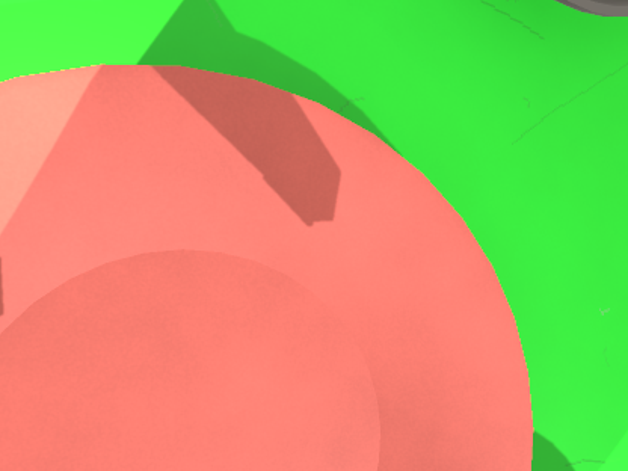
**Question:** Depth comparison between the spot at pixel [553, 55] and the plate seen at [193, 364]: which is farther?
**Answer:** the spot at pixel [553, 55]

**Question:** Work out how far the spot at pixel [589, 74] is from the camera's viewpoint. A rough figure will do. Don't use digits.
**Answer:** eighteen centimetres

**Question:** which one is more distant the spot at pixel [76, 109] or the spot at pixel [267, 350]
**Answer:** the spot at pixel [267, 350]

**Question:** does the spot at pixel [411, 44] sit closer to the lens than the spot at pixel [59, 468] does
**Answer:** no

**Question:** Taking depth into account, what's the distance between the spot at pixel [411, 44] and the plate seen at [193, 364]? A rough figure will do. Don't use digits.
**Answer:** eleven centimetres

